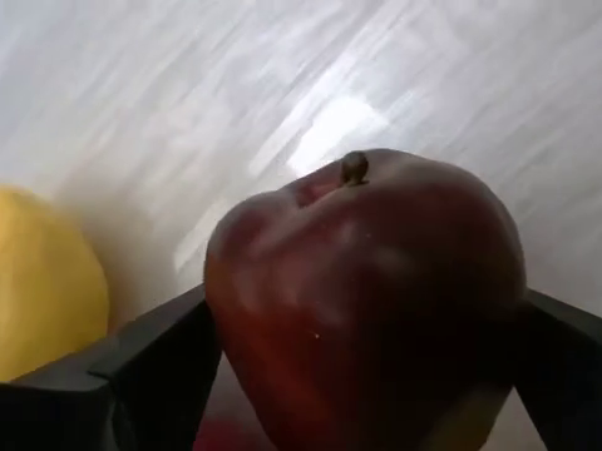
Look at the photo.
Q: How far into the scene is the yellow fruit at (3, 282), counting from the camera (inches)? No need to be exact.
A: Around 4 inches.
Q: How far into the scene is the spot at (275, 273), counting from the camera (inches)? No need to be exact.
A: Around 3 inches.
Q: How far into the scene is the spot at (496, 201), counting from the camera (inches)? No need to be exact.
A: Around 3 inches.
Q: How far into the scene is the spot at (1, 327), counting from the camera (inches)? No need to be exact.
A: Around 4 inches.
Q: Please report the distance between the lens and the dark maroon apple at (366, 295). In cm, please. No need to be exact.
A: I'd say 6 centimetres.
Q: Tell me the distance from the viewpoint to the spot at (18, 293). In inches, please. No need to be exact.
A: About 4 inches from the camera.
